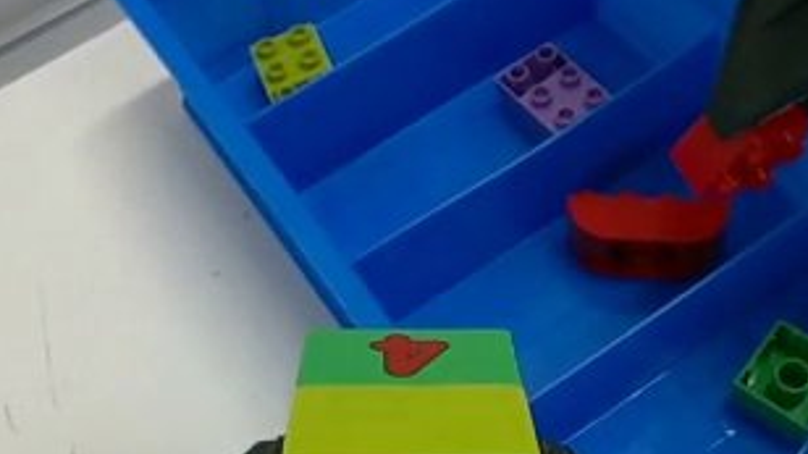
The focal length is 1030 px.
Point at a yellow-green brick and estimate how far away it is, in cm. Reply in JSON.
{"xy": [289, 59], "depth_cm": 46.7}
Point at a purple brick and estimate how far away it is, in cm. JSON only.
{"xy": [552, 90], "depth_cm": 44.1}
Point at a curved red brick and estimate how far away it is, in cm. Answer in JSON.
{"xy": [644, 229], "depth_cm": 39.4}
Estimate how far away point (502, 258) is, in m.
0.432
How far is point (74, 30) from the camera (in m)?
0.540
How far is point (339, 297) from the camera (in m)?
0.340
